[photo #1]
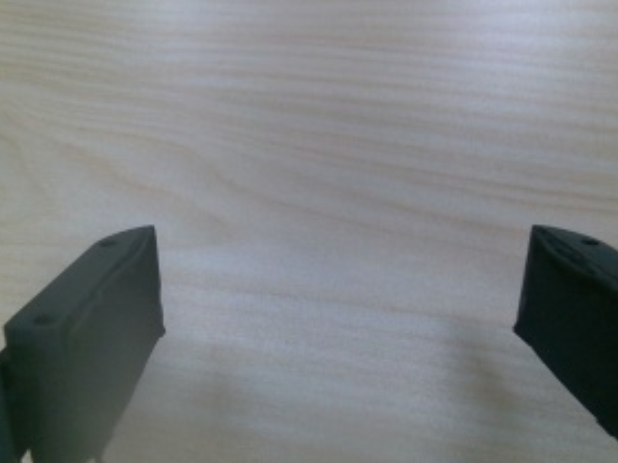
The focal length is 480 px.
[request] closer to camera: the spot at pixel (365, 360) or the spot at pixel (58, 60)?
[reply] spot at pixel (365, 360)
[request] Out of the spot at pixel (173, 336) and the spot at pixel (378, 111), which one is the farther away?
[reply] spot at pixel (378, 111)
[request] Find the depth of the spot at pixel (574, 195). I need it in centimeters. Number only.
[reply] 14
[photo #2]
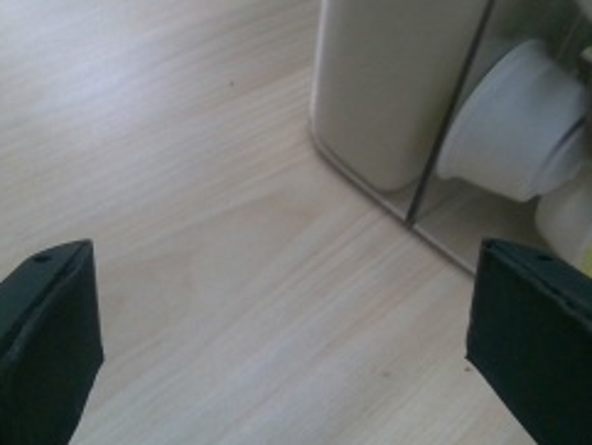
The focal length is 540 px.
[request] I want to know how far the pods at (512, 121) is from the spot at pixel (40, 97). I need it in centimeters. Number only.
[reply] 21
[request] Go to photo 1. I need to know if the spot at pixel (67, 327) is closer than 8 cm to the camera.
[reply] Yep
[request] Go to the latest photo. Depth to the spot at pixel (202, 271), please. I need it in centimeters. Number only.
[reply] 20
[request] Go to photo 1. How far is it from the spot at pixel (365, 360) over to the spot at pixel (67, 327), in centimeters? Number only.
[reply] 7
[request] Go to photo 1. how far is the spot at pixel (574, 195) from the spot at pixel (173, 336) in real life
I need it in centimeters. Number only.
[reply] 12
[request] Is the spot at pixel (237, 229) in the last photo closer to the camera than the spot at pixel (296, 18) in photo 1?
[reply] Nope
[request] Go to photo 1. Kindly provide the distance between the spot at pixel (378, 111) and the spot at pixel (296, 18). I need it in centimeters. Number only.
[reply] 5
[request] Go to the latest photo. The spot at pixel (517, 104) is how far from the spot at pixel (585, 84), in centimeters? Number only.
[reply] 2
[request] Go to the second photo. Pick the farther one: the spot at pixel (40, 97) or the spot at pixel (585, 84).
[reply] spot at pixel (40, 97)
